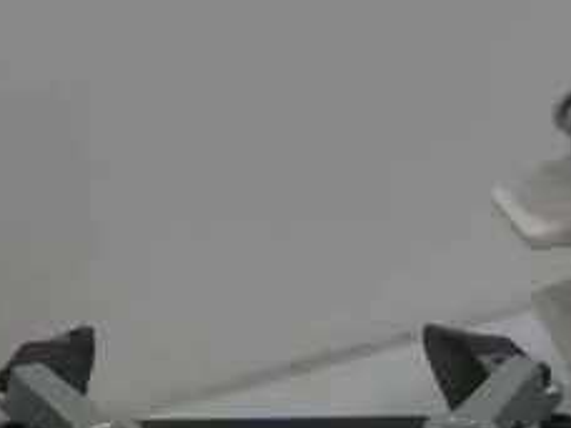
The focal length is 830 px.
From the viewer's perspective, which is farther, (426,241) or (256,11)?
(426,241)

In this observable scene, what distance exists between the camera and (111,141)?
68.9 cm

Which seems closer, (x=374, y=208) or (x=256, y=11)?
(x=256, y=11)

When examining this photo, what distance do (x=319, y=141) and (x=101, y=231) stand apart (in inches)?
8.03

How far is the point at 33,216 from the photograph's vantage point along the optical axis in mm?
703

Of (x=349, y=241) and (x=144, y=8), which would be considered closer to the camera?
(x=144, y=8)

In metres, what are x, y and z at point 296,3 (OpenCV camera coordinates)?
(0.009, -0.172, 0.667)

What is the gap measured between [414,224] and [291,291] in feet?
0.402

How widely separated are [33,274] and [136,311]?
97 millimetres

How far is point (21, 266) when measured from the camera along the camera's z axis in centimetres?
71.6

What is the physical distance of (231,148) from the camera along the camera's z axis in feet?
2.292

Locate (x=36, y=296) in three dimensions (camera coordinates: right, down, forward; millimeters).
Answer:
(-222, 73, 726)

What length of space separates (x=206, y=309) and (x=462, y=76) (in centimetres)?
29.9

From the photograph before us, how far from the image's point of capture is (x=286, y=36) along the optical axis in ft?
2.213

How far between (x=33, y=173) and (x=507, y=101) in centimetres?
40.6

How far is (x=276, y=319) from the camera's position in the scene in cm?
75.0

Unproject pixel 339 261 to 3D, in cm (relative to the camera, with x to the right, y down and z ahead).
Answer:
(4.6, 4.0, 73.8)

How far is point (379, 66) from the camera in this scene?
2.256 feet

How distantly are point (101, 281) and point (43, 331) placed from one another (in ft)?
0.236

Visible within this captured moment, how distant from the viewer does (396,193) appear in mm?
723

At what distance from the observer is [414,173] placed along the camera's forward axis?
0.718 metres
